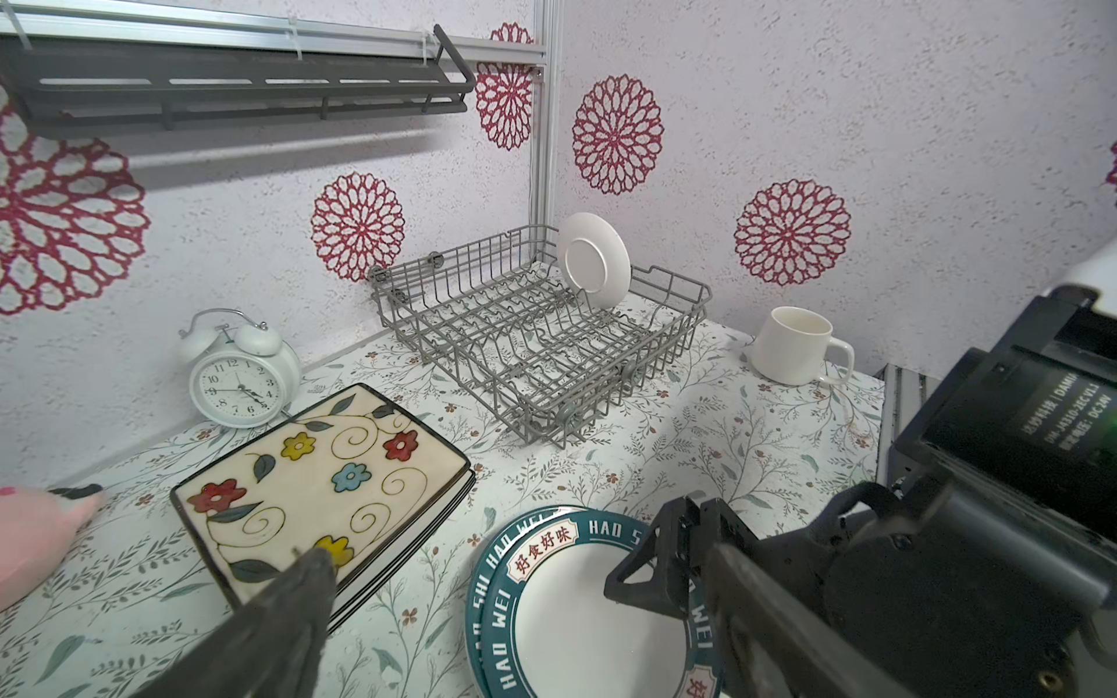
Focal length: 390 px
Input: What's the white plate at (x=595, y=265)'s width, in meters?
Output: 0.125 m
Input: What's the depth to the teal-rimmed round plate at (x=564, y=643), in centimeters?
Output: 31.9 cm
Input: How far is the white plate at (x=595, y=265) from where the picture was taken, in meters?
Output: 0.707 m
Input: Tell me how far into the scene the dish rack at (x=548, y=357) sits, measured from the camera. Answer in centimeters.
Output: 65.5 cm
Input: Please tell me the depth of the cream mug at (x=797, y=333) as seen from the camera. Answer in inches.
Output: 22.7 in
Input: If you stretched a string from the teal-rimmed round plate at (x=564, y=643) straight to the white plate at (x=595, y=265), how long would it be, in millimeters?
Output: 540 mm
